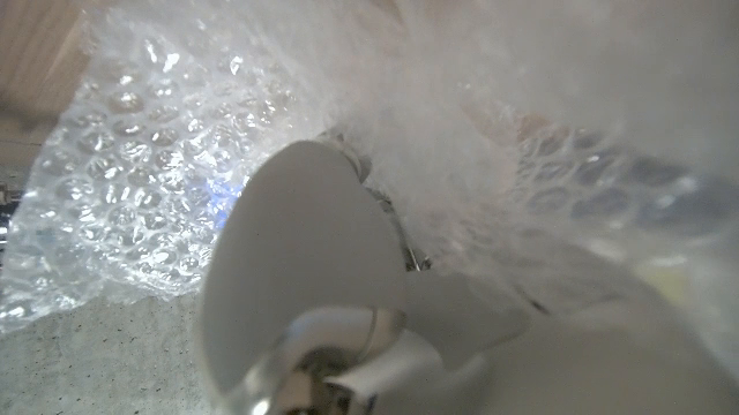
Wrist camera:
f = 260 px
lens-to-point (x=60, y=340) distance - 587 mm
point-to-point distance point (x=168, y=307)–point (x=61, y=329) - 206 mm
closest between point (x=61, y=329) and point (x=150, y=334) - Point (x=61, y=329)
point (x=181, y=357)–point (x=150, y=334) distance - 118 mm
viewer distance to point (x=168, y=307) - 762 mm
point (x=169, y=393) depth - 757 mm
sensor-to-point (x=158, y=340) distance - 739 mm
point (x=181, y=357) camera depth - 785 mm
